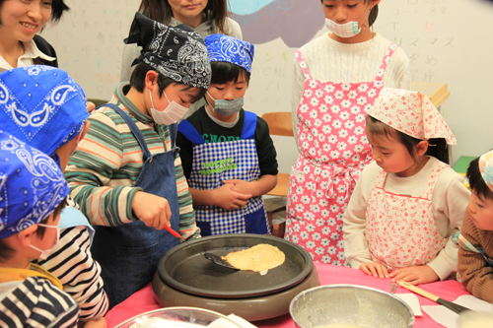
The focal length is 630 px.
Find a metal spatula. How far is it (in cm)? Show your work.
Position in the image: (204, 255)
Edges: (165, 228), (238, 270)
Size in the image = √((238 − 165)² + (270 − 228)²) = 84 px
Real size ≈ 20.5 cm
Distance = focal length × real size / size in the image = 630 × 20.5 / 84 = 153.8 cm
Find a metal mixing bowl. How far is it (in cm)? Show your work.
Position in the image: (349, 307)
Edges: (290, 304), (413, 313)
Size in the image = √((413 − 290)² + (313 − 304)²) = 123 px
Real size ≈ 26.3 cm
Distance = focal length × real size / size in the image = 630 × 26.3 / 123 = 134.7 cm
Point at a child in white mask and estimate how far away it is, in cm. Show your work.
Position in the image: (141, 159)
Edges: (111, 304), (167, 27)
Size in the image = √((167 − 111)² + (304 − 27)²) = 283 px
Real size ≈ 71.3 cm
Distance = focal length × real size / size in the image = 630 × 71.3 / 283 = 158.7 cm
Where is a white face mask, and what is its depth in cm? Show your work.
Position in the image: (344, 28)
Edges: (327, 29), (359, 27)
Size in the image = √((359 − 327)² + (29 − 27)²) = 32 px
Real size ≈ 10.0 cm
Distance = focal length × real size / size in the image = 630 × 10.0 / 32 = 196.9 cm
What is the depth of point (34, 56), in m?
2.137
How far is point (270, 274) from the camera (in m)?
1.494
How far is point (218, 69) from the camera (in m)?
1.983
